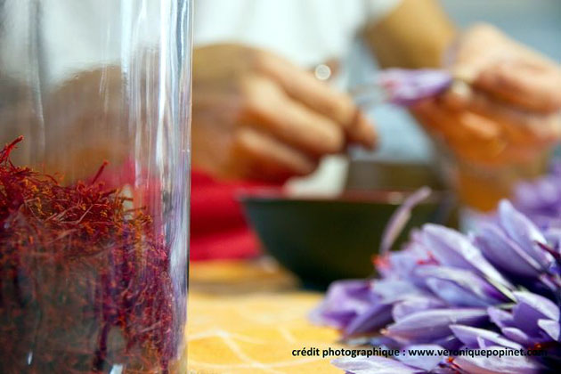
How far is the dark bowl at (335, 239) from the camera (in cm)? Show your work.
Endpoints: (247, 220), (456, 220)
Physical span ≈ 16.5 cm
Apparent span = 456 − 247 = 209 px
Focal length ≈ 580 px
Depth = focal length × physical span ÷ apparent span = 580 × 16.5 ÷ 209 = 45.8 cm
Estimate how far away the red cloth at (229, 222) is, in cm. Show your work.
Endpoints: (200, 173), (200, 260)
Physical span ≈ 12.8 cm
Apparent span = 260 − 173 = 87 px
Depth = focal length × physical span ÷ apparent span = 580 × 12.8 ÷ 87 = 85.3 cm
